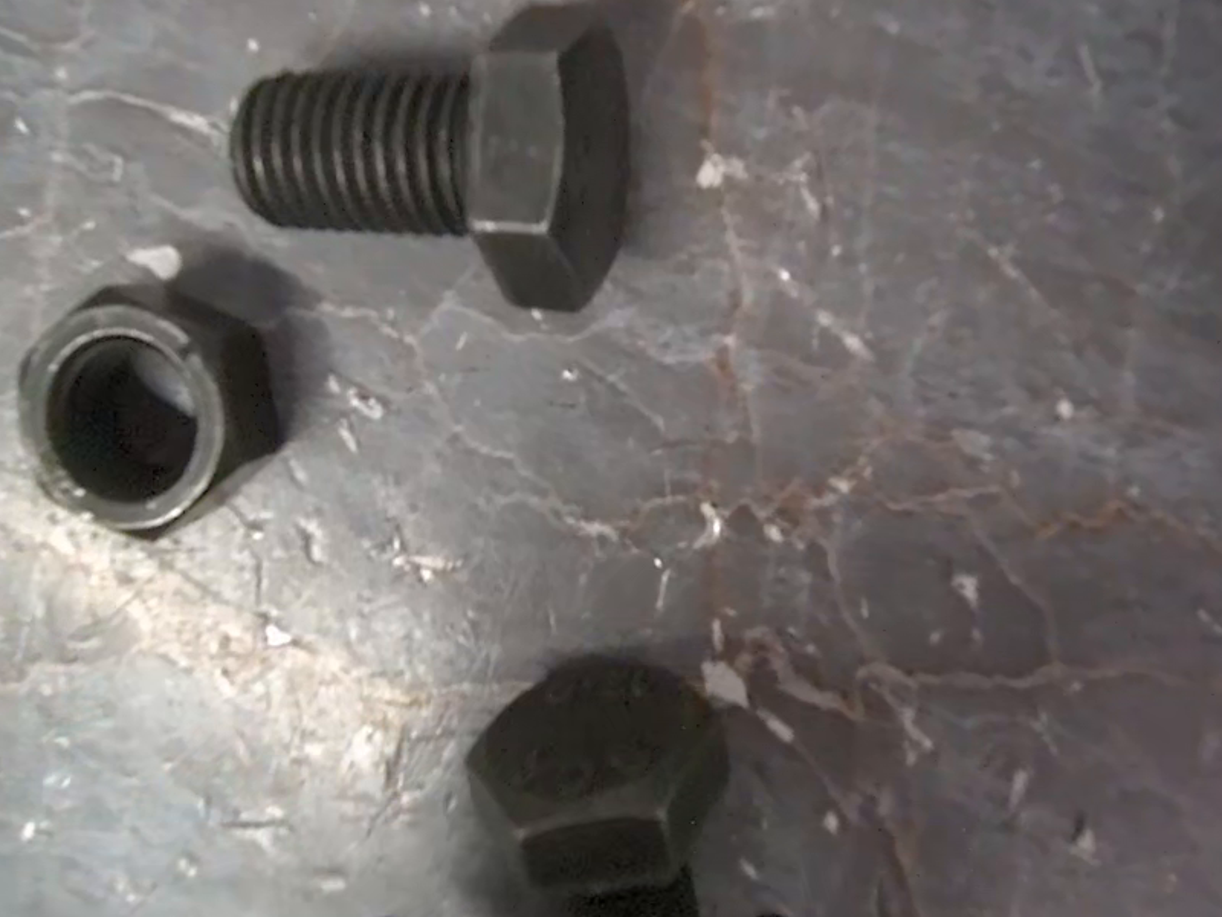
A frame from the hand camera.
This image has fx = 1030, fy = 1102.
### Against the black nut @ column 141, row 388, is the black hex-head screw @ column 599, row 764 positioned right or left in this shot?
right

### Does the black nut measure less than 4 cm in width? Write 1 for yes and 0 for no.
1

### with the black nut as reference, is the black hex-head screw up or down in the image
down

